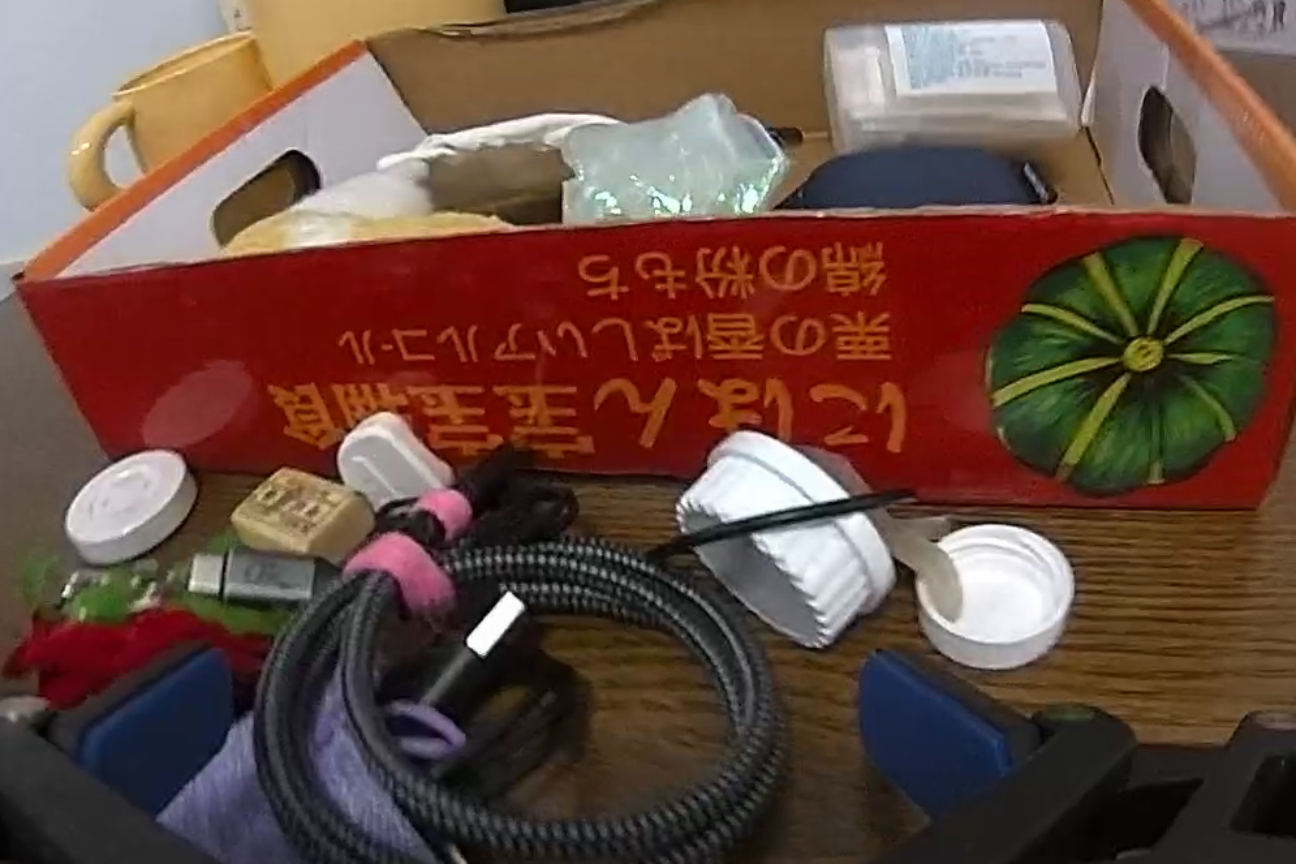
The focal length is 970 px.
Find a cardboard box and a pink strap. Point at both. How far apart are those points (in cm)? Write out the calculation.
Cardboard box: pixel (1120, 342), depth ≈ 15.7 cm
Pink strap: pixel (426, 588), depth ≈ 16.8 cm
Difference in the image plane ≈ 13.5 cm
Depth difference = 16.8 − 15.7 = 1.1 cm
Straight-line distance = √(difference in the image plane² + depth difference²) = √(13.5² + 1.1²) = 13.5 cm
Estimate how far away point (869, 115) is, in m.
0.288
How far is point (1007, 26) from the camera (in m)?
0.275
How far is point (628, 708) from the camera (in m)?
0.176
